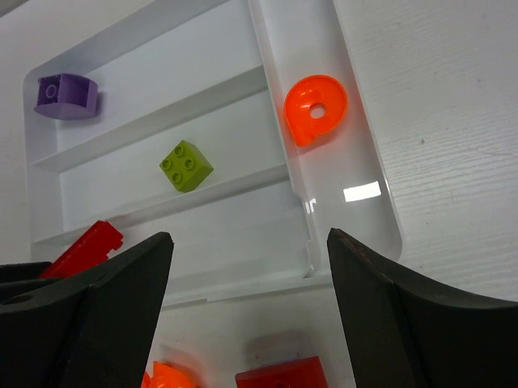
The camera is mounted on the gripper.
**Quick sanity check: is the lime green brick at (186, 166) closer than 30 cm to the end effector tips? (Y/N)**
Y.

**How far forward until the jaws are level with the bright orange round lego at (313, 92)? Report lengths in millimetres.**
Something like 133 mm.

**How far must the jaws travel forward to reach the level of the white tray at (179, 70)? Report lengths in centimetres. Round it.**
21 cm.

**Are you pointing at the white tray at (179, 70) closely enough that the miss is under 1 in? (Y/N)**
N.

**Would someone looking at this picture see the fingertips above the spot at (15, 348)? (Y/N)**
Y.

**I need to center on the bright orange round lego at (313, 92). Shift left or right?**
Right, as far as I can tell.

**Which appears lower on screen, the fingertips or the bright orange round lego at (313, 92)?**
The fingertips are lower in the camera image.

